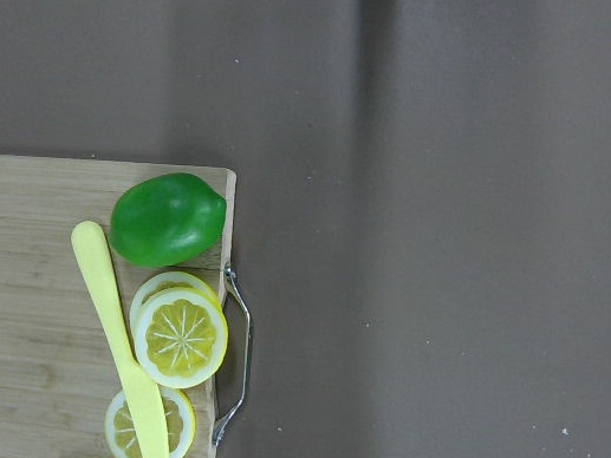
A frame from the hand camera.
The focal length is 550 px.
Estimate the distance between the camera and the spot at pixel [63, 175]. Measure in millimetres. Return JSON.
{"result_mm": 367}
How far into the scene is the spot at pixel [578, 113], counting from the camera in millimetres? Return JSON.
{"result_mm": 330}
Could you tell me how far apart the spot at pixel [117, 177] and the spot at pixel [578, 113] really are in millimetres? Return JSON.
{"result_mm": 293}
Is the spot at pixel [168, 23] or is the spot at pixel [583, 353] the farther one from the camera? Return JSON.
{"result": "spot at pixel [168, 23]"}
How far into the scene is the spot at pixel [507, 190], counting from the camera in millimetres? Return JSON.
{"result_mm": 335}
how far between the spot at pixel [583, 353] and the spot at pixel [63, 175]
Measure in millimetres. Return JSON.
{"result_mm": 348}
